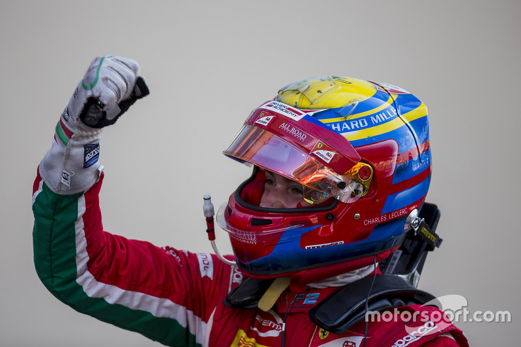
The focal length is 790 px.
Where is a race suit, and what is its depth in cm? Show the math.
Position in the image: (185, 288)
Edge pixels: (36, 246), (465, 344)
Span in pixels = sqrt((465 - 36)**2 + (344 - 246)**2) = 440 px
Real span ~ 66.8 cm
Distance from the camera = focal length * real span / span in pixels = 790 * 66.8 / 440 = 119.9 cm
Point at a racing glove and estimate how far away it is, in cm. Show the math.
Position in the image: (88, 122)
Edge pixels: (53, 190), (125, 58)
Span in pixels = sqrt((125 - 53)**2 + (190 - 58)**2) = 150 px
Real span ~ 20.7 cm
Distance from the camera = focal length * real span / span in pixels = 790 * 20.7 / 150 = 109.0 cm
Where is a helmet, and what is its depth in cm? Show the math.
Position in the image: (334, 176)
Edge pixels: (244, 271), (406, 92)
Span in pixels = sqrt((406 - 244)**2 + (271 - 92)**2) = 241 px
Real span ~ 35.9 cm
Distance from the camera = focal length * real span / span in pixels = 790 * 35.9 / 241 = 117.7 cm
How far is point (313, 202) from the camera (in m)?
1.18
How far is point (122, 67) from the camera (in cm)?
108.0
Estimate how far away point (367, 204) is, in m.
1.17
